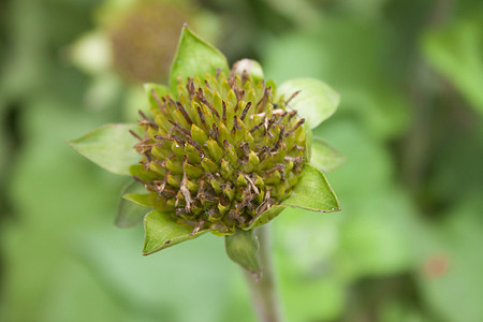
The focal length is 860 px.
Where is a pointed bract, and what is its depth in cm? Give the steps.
Pixel: (110, 147)
Endpoints: (69, 142), (140, 156)
Span in pixels = sqrt((140 - 69)^2 + (156 - 142)^2) = 72 px
Real span: about 1.1 cm
Distance = focal length * real span / span in pixels = 860 * 1.1 / 72 = 13.1 cm
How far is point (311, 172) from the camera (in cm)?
12.3
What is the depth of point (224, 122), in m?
0.125
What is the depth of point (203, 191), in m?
0.124
